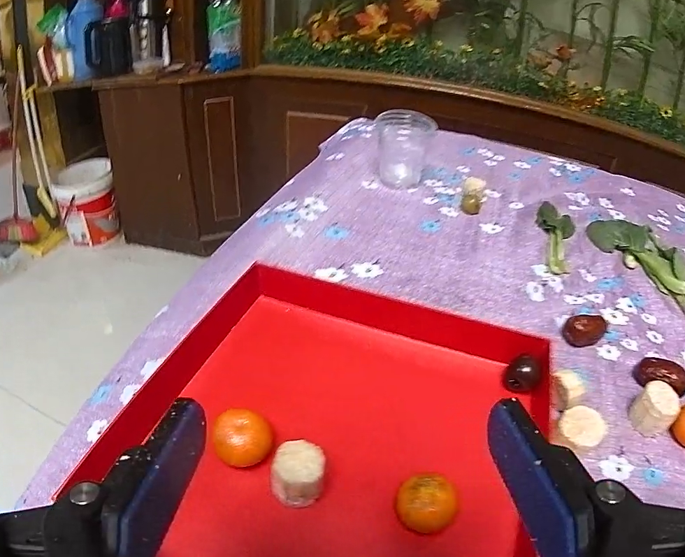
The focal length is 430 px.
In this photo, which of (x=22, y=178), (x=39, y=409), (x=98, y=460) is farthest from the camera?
(x=22, y=178)

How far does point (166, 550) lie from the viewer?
6.95 inches

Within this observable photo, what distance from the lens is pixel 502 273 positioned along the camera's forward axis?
15.69 inches

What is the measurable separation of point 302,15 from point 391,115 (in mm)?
1050

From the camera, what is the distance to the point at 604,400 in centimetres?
27.3

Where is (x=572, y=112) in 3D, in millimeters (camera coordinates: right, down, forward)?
(730, -533, 1159)

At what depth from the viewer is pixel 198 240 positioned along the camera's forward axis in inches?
64.20

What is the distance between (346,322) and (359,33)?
1.234m

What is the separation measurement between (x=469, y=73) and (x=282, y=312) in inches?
48.66

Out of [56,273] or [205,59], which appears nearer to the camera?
[205,59]

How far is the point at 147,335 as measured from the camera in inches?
12.05

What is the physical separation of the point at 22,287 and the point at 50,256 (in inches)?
9.11

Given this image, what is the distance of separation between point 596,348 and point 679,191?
1.337 metres

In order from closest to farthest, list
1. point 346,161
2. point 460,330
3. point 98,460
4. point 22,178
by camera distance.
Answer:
point 98,460 < point 460,330 < point 346,161 < point 22,178

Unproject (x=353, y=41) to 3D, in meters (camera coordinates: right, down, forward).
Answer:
(0.034, -0.780, 1.263)

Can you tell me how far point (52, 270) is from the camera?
1567mm

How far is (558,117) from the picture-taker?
3.841 feet

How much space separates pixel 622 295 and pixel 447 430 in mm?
265

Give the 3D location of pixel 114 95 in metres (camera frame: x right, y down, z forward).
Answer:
(-0.844, -0.680, 1.326)

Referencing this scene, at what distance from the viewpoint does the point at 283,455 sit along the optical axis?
0.668 feet

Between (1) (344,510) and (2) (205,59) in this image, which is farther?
(2) (205,59)

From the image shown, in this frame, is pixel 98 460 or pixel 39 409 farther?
pixel 39 409

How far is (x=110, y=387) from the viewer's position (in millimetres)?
262
